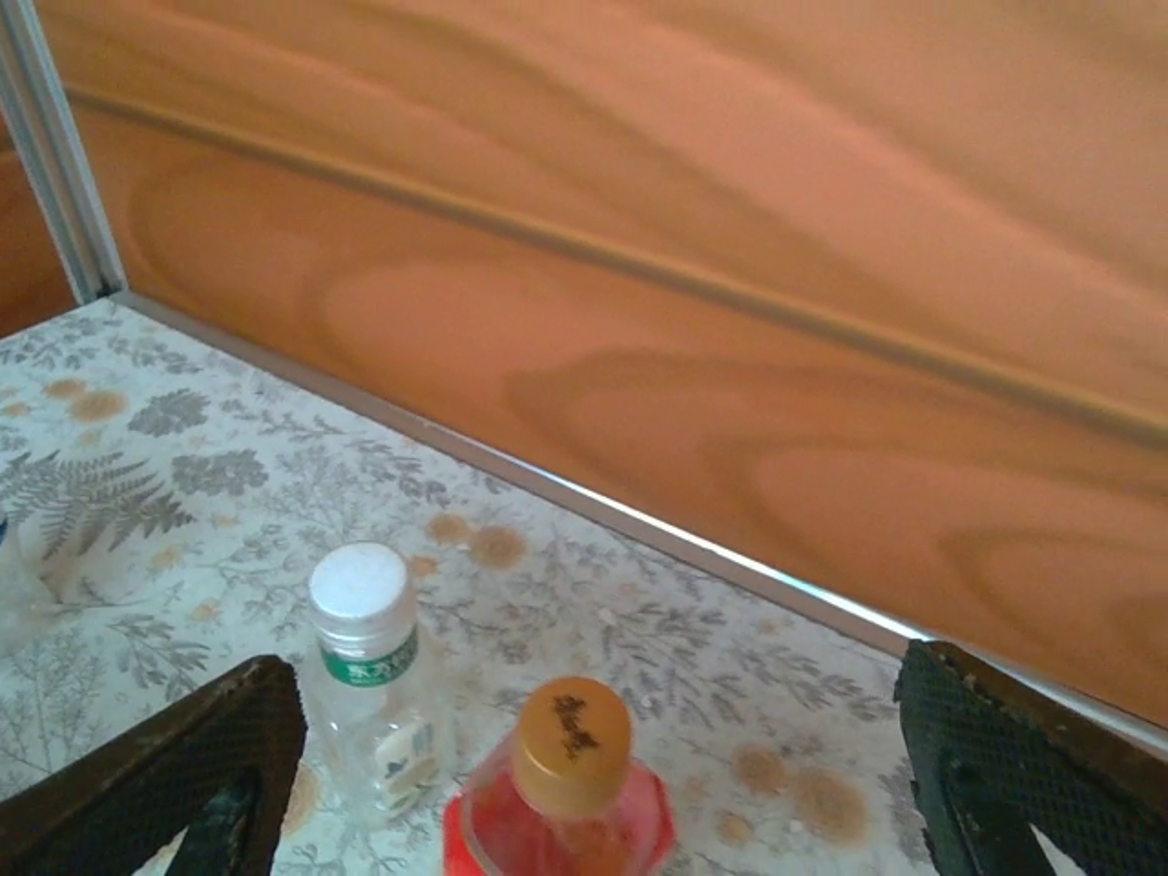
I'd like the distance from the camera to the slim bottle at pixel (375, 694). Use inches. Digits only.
11
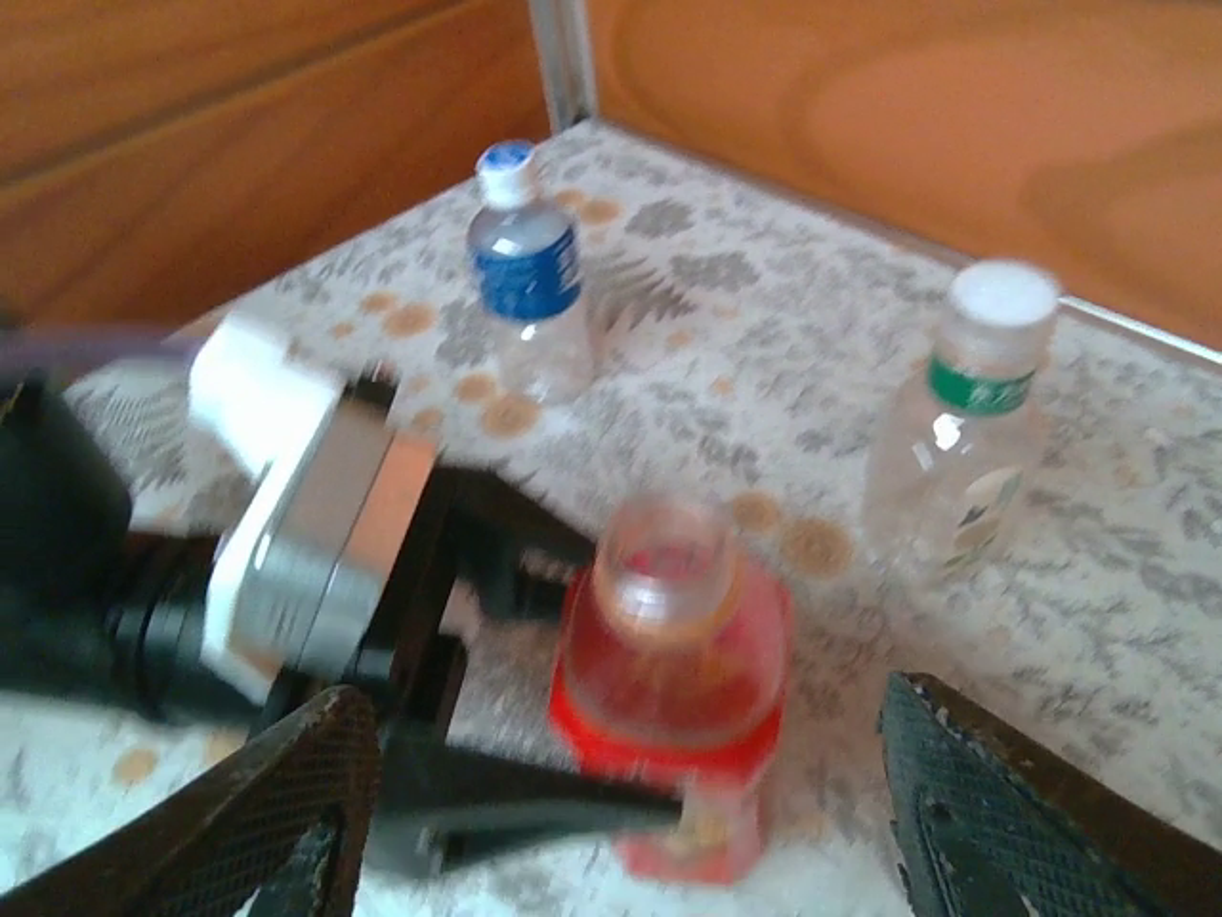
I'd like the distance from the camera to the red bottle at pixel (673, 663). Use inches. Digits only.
6
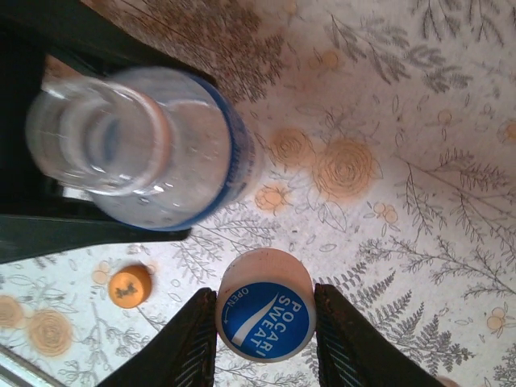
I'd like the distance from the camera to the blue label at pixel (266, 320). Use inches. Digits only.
3
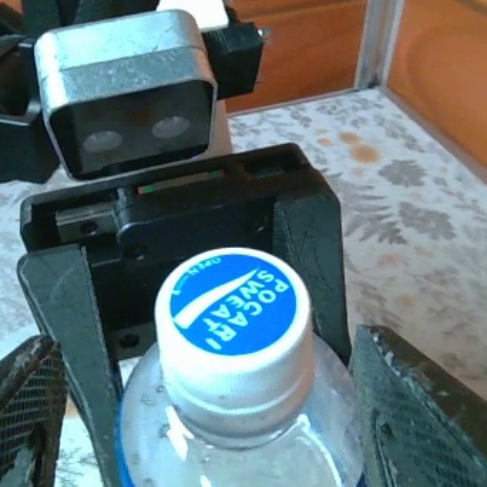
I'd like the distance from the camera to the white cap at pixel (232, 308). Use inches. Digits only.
4
